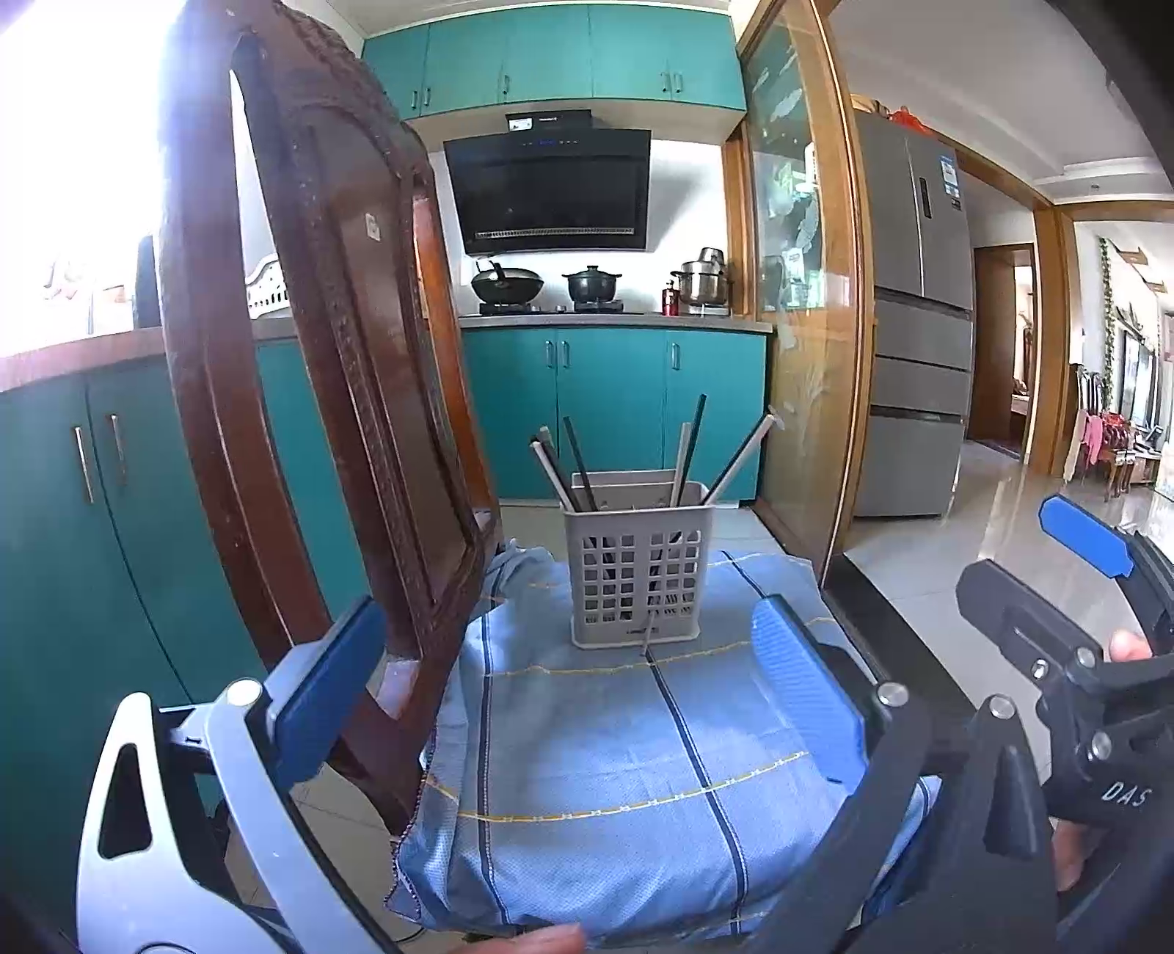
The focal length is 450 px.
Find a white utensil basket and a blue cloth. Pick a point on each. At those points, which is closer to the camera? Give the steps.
White utensil basket: at (637, 551), depth ≈ 39.6 cm
Blue cloth: at (637, 796), depth ≈ 25.6 cm
Comparison: 25.6 < 39.6
Closer to the camera: blue cloth
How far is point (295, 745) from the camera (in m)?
0.06
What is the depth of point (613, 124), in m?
1.64
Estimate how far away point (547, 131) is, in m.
1.49
